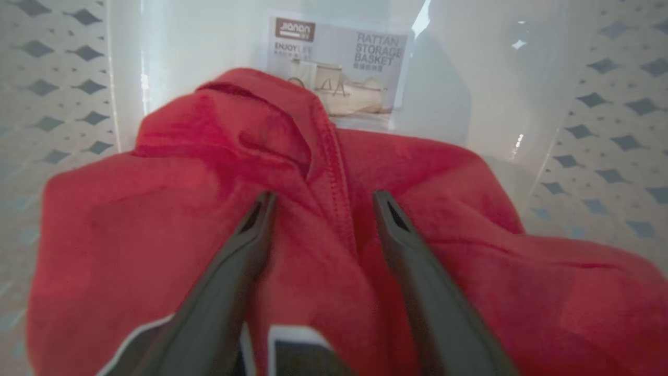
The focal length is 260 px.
point (100, 101) depth value (centimetres): 10.7
point (56, 138) distance from point (117, 37) (centimetres): 4.9
point (56, 138) camera distance (centimetres): 9.5
point (117, 37) distance to camera (centimetres): 10.5
point (131, 70) distance from lens (centimetres): 11.3
distance camera to point (102, 38) (centimetres): 10.1
distance point (117, 53) to point (100, 101) (centimetres): 2.2
